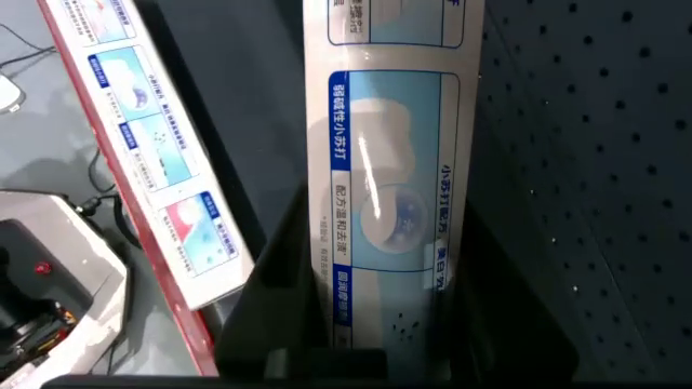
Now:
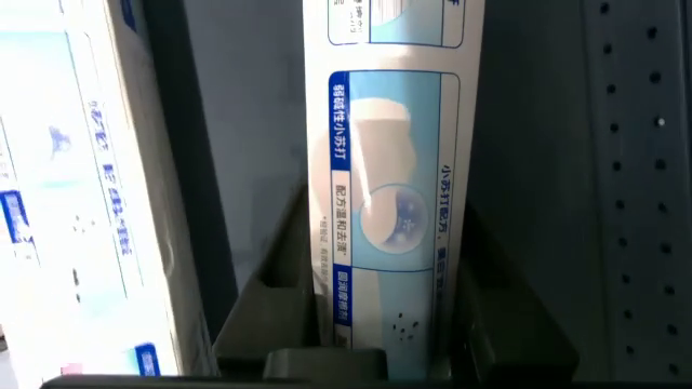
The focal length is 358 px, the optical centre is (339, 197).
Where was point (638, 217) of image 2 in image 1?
[503, 102]
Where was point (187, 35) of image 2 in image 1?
[180, 58]
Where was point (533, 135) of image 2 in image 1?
hidden
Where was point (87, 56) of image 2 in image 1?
[142, 56]
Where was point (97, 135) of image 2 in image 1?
[156, 92]
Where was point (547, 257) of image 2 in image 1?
hidden
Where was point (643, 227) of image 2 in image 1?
[508, 106]
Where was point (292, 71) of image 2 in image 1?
[249, 65]
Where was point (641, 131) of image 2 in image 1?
[484, 47]
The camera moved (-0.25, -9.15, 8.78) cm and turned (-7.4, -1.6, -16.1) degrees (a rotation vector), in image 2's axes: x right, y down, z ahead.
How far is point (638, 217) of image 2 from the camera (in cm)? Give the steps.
Match in image 1: (503, 102)
Lens distortion: small
Corrected for the turn = (503, 102) rotated by (7.4, 1.6, 16.1) degrees = (549, 104)
Disparity in y = 104 − 217 = -113 px
Pixels from centre = 104 − 197 = -93 px
Depth = (focal length × move down − pixels from centre × move ahead) ÷ disparity = (358 × (-9.15) − (-93) × 8.78) ÷ (-113) = (-3275.7 − (-816.54)) ÷ (-113) = -2459.16 ÷ (-113) = 21.8 cm
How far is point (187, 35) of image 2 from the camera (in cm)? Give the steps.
Match in image 1: (180, 58)
Lens distortion: small
Corrected for the turn = (180, 58) rotated by (7.4, 1.6, 16.1) degrees = (235, -37)
Disparity in y = -37 − 35 = -72 px
Pixels from centre = -37 − 197 = -234 px
Depth = (focal length × move down − pixels from centre × move ahead) ÷ disparity = (358 × (-9.15) − (-234) × 8.78) ÷ (-72) = (-3275.7 − (-2054.52)) ÷ (-72) = -1221.18 ÷ (-72) = 17.0 cm
